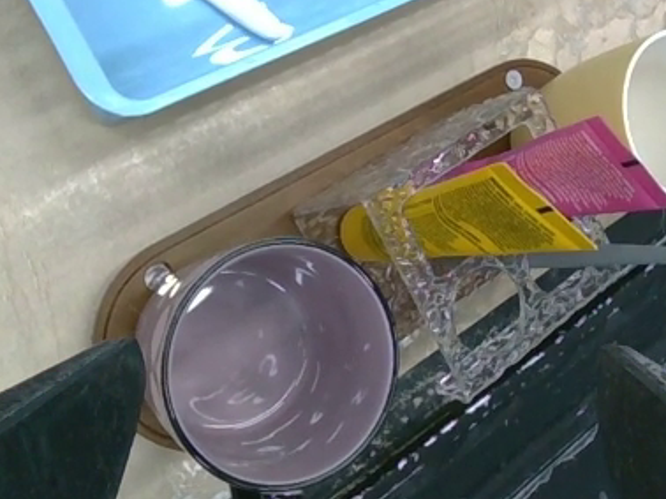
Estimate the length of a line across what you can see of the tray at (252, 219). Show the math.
Real span ≈ 25.9 cm
Opposite edges: (95, 319), (517, 60)
Span in the image = √((517 − 95)² + (319 − 60)²) = 495 px
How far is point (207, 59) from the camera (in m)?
0.373
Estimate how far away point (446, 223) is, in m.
0.285
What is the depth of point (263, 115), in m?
0.389
